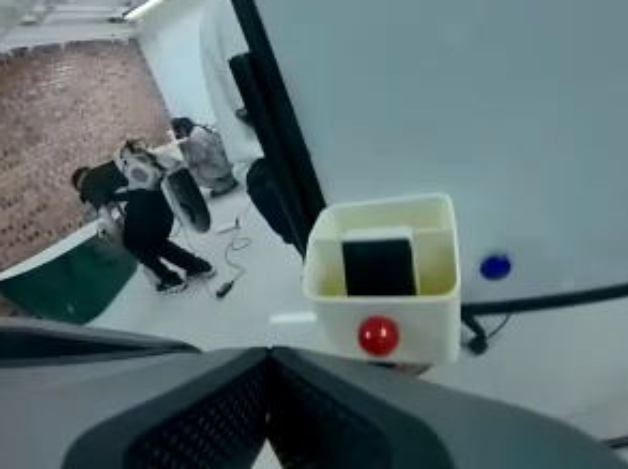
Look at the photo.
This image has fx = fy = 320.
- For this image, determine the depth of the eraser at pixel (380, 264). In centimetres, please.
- roughly 23.0 centimetres
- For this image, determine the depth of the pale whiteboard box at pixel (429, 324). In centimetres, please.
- roughly 20.8 centimetres
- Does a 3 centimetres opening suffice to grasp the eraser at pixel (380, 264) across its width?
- no
